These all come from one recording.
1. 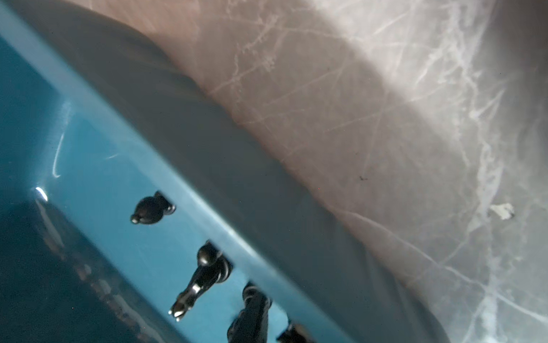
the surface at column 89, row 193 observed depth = 146 mm
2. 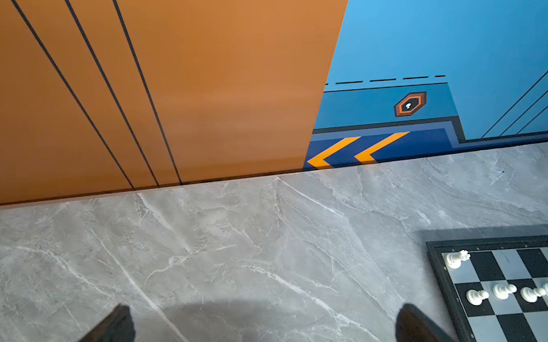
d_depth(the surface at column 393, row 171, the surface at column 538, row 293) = 123 mm
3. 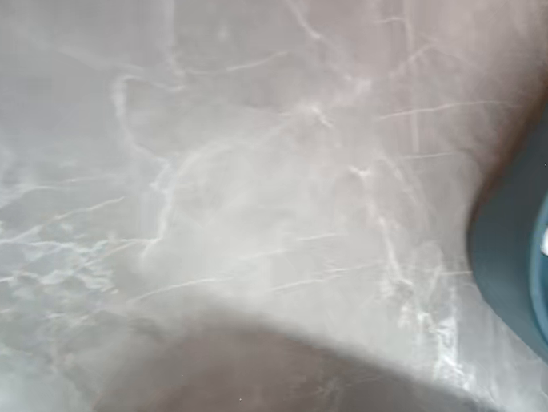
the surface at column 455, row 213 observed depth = 271 mm
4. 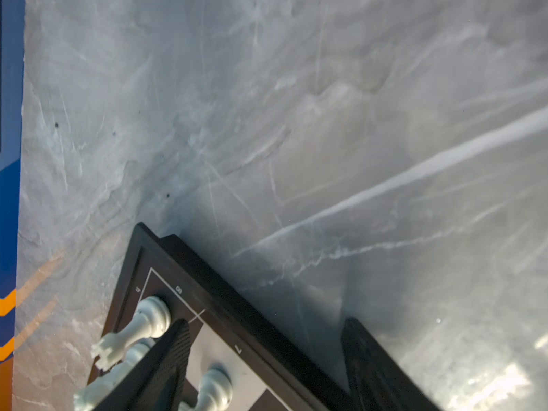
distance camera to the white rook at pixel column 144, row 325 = 111 mm
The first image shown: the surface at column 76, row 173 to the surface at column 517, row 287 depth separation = 56 mm
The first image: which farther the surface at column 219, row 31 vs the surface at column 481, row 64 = the surface at column 219, row 31
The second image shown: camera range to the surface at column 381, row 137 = 437 mm
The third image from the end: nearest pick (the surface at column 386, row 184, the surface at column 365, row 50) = the surface at column 365, row 50
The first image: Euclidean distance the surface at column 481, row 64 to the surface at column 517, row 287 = 83 mm
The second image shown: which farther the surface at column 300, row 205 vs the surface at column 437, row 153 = the surface at column 437, row 153
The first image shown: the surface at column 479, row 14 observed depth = 72 mm
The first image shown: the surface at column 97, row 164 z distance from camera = 138 mm
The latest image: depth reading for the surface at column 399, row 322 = 91 mm
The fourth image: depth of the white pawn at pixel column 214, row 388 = 105 mm
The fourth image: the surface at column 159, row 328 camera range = 113 mm
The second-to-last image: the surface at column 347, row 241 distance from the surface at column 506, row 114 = 113 mm
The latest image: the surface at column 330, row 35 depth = 80 mm
